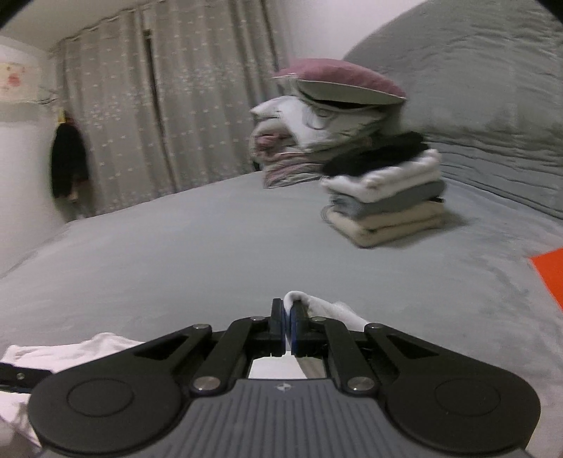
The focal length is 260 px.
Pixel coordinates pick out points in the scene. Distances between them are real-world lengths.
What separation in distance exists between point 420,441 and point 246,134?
262.9 centimetres

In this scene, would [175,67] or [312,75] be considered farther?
[175,67]

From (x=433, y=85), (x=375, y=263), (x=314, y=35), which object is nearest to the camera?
(x=375, y=263)

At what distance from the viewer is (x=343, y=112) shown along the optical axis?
887 millimetres

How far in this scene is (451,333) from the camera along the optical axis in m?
0.21

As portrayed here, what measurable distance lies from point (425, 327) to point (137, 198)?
273.7 centimetres

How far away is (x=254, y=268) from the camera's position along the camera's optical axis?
0.43m

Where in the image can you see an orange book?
(550, 274)

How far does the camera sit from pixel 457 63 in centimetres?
49.5

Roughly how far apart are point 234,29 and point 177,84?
818 mm

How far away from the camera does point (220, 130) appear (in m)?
2.33

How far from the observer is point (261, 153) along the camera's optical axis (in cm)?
104.2

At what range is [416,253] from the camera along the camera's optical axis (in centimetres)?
36.8

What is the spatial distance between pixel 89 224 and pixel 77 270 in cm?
91.5

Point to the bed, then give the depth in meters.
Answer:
[196,253], 0.536 meters

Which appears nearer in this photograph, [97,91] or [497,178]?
[497,178]

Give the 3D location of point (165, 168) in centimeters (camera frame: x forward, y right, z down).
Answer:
(234.3, -116.2, -74.0)

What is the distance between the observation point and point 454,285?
0.27m

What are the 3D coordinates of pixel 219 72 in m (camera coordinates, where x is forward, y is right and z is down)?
(2.125, -0.621, -1.678)
